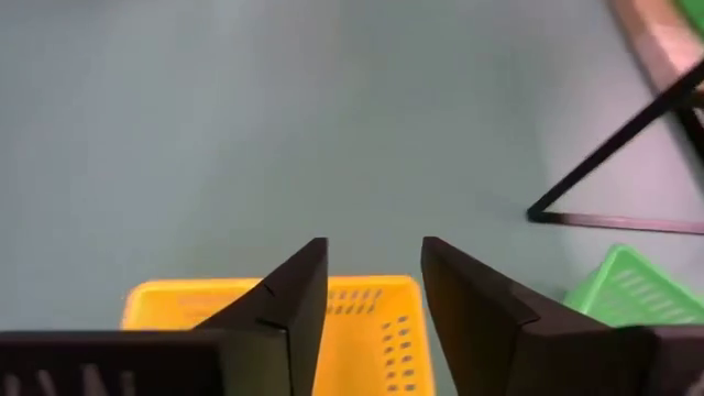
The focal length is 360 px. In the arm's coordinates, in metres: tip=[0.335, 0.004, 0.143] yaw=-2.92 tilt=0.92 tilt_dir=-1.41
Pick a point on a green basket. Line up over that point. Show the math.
Green basket: pixel (627, 295)
Where the gripper would land: (345, 345)
Error right in the picture ≈ 0.198 m
Error up in the picture ≈ 0.032 m
Picture right, in the arm's axes = (cos(yaw), sin(yaw)) = (cos(-2.92), sin(-2.92)) = (-0.976, -0.220)
Picture up, in the arm's axes = (-sin(yaw), cos(yaw)) = (0.220, -0.976)
Move = error right × picture right + error up × picture up = 0.198 × (-0.976, -0.220) + 0.032 × (0.220, -0.976) = (-0.186, -0.075) m
Target = tip + move = (0.335, 0.004) + (-0.186, -0.075) = (0.149, -0.071) m
Distance to move = √((-0.186)² + (-0.075)²) = 0.201 m
Lined up before the move (within 0.02 m)? 0.201 ≥ 0.02, so no
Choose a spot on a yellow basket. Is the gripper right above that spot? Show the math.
Yellow basket: pixel (375, 353)
Where the gripper would land: (345, 345)
Error right in the picture ≈ 0.019 m
Error up in the picture ≈ -0.005 m
Picture right, in the arm's axes = (cos(yaw), sin(yaw)) = (cos(-2.92), sin(-2.92)) = (-0.976, -0.220)
Picture up, in the arm's axes = (-sin(yaw), cos(yaw)) = (0.220, -0.976)
Move = error right × picture right + error up × picture up = 0.019 × (-0.976, -0.220) + (-0.005) × (0.220, -0.976) = (-0.020, 0.001) m
Target = tip + move = (0.335, 0.004) + (-0.020, 0.001) = (0.315, 0.005) m
Distance to move = √((-0.020)² + 0.001²) = 0.02002 m
Lined up (within 0.02 m)? 0.02002 ≥ 0.02, so no
